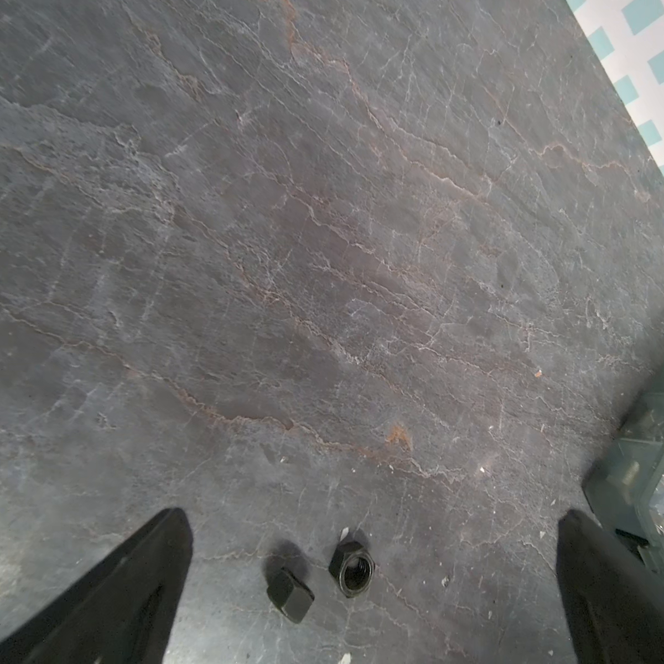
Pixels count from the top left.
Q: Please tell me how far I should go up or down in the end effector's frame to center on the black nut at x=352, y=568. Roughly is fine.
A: down by 11 cm
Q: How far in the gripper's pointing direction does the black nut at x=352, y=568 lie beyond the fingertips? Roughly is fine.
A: about 6 cm
